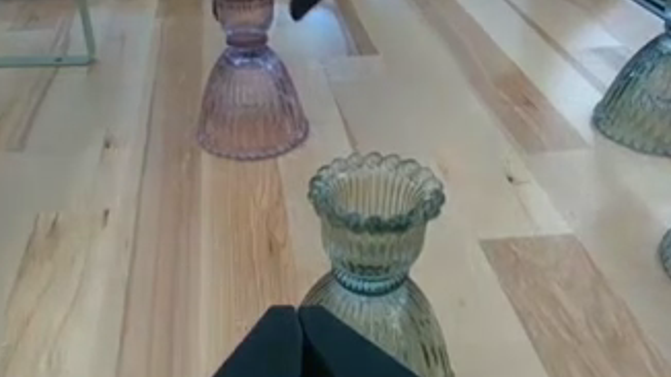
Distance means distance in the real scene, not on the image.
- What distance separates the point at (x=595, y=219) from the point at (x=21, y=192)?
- 306 mm
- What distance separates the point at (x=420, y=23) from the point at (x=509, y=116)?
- 168 mm
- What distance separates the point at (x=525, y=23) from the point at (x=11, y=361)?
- 479 mm
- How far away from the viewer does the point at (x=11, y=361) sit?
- Looks like 255 mm.
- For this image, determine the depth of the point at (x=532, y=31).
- Approximately 563 mm.
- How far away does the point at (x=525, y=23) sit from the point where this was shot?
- Its depth is about 581 mm.
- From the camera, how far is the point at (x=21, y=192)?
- Roughly 359 mm from the viewpoint.
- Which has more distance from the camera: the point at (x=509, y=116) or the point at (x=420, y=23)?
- The point at (x=420, y=23) is further.
